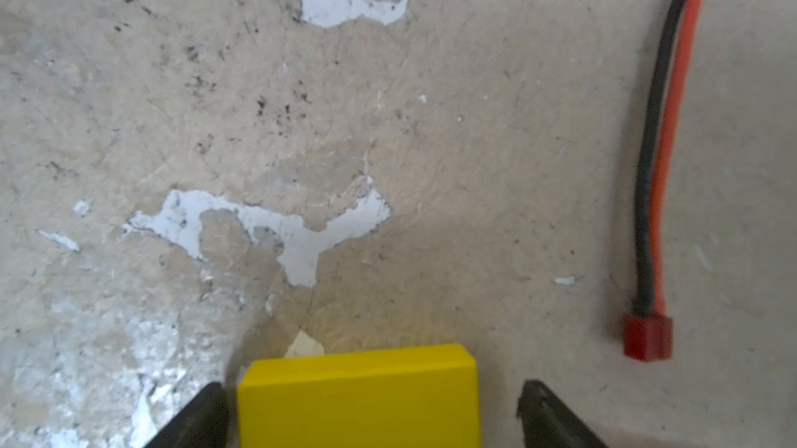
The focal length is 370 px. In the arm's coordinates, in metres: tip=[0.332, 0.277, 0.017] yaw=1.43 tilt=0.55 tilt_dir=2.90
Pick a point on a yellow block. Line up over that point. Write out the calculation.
Yellow block: pixel (358, 426)
Going straight down, the gripper lands at: (368, 405)
Error right in the picture: about -0.004 m
Error up in the picture: about -0.002 m
Picture right, in the arm's axes = (cos(yaw), sin(yaw)) = (cos(1.43), sin(1.43)) = (0.140, 0.990)
Picture up, in the arm's axes = (-sin(yaw), cos(yaw)) = (-0.990, 0.140)
Move = error right * picture right + error up * picture up = -0.004 * (0.140, 0.990) + (-0.002) * (-0.990, 0.140) = (0.001, -0.004) m
Goal = tip + move = (0.332, 0.277) + (0.001, -0.004) = (0.333, 0.273) m
Length of the move = sqrt(0.001^2 + (-0.004)^2) = 0.004 m
Lined up before moving (within 0.02 m)? 0.004 < 0.02, so yes
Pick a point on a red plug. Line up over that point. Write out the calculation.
Red plug: pixel (647, 331)
Going straight down, the gripper lands at: (368, 405)
Error right in the picture: about 0.074 m
Error up in the picture: about 0.017 m
Picture right, in the arm's axes = (cos(yaw), sin(yaw)) = (cos(1.43), sin(1.43)) = (0.140, 0.990)
Picture up, in the arm's axes = (-sin(yaw), cos(yaw)) = (-0.990, 0.140)
Move = error right * picture right + error up * picture up = 0.074 * (0.140, 0.990) + 0.017 * (-0.990, 0.140) = (-0.006, 0.076) m
Goal = tip + move = (0.332, 0.277) + (-0.006, 0.076) = (0.326, 0.353) m
Length of the move = sqrt((-0.006)^2 + 0.076^2) = 0.076 m
Lined up before moving (within 0.02 m)? 0.076 >= 0.02, so no
